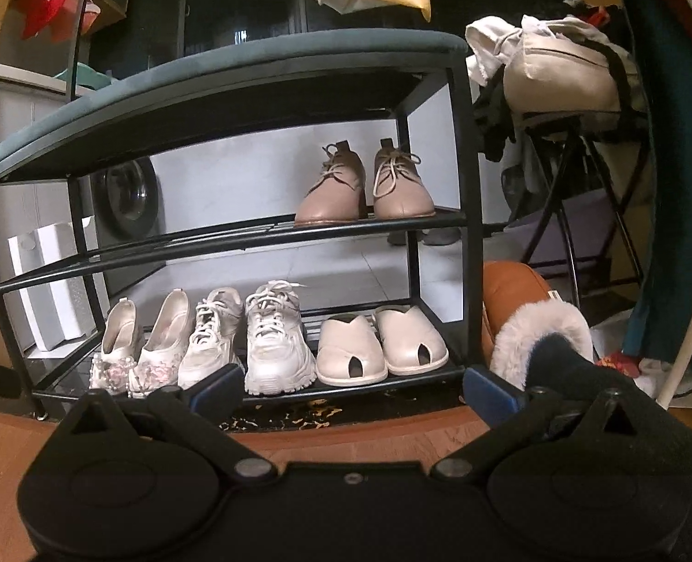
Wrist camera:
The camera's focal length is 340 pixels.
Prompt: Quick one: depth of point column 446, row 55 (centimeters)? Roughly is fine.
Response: Depth: 32 cm.

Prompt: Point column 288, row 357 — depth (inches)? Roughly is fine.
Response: Depth: 17 in.

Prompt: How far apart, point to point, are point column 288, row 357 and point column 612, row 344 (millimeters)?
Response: They're about 525 mm apart.

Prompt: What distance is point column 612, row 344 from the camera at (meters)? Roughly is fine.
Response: It's about 0.44 m away.

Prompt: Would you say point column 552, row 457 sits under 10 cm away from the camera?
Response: Yes.

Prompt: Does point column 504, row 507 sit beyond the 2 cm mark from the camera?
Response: Yes.

